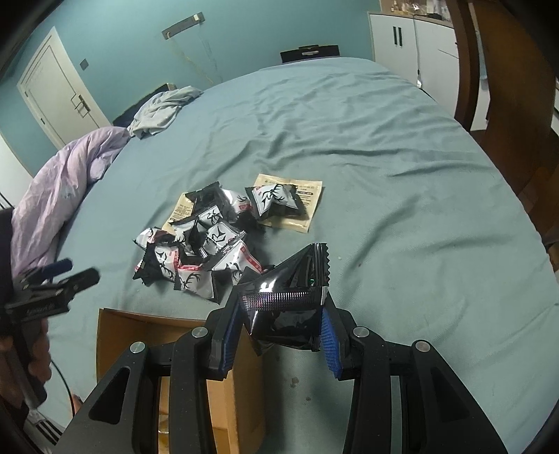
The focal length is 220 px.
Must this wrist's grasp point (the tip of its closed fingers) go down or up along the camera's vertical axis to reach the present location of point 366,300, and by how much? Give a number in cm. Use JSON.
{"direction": "down", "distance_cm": 2.5}

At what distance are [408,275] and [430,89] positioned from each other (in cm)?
123.3

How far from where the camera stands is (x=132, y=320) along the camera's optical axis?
0.21 m

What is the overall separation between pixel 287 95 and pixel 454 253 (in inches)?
19.78

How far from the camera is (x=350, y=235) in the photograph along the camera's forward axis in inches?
9.05

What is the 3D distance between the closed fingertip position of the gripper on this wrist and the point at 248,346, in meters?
0.07

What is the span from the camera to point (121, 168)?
0.53 meters

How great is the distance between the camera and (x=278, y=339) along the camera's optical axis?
4.02 inches

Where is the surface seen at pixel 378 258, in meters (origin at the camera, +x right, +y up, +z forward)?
(0.103, -0.022, 0.210)

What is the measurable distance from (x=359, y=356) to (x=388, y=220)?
0.644 feet

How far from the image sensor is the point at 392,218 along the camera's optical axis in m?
0.22

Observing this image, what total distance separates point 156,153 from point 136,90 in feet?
5.08

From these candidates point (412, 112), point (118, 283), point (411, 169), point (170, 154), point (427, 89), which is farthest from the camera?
point (427, 89)

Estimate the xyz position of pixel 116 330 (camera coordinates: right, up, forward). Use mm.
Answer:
(-191, -109, 182)

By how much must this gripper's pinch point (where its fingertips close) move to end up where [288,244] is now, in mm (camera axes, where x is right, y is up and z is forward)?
(9, 28, 118)

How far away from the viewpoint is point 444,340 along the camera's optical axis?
0.15 meters

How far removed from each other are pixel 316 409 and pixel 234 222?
0.695 feet

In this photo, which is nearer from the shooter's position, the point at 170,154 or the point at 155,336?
the point at 155,336

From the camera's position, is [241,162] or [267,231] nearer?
[267,231]

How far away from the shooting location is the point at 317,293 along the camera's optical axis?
0.10 m

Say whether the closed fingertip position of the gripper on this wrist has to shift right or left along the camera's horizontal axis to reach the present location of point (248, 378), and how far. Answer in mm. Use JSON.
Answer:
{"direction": "left", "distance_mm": 27}

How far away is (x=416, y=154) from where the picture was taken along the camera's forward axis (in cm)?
26.5

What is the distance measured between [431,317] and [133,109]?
7.020 feet

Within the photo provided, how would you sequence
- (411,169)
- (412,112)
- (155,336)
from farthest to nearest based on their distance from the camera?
(412,112)
(411,169)
(155,336)

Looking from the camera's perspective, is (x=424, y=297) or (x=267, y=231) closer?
(x=424, y=297)

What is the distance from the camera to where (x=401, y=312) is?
0.18 meters

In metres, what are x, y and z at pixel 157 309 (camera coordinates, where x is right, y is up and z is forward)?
(-0.164, -0.097, 0.244)
